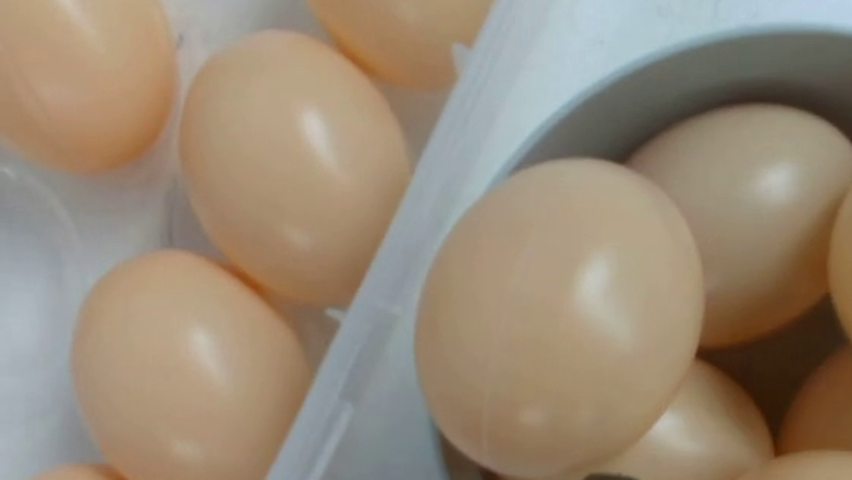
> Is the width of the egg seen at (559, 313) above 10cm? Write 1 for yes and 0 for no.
0
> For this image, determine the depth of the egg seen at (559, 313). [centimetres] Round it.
13
